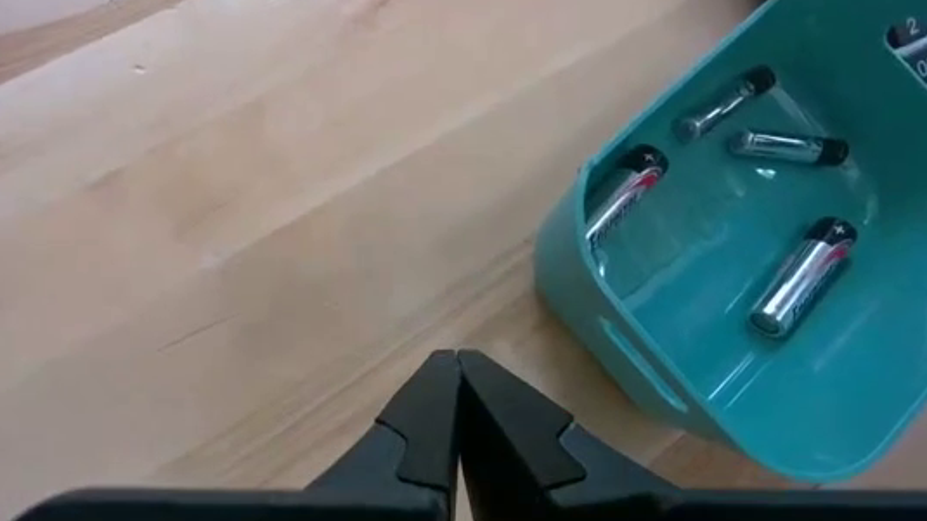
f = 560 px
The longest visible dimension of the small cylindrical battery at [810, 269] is 2.1 inches.
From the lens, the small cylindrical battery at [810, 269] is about 8.0 inches away.
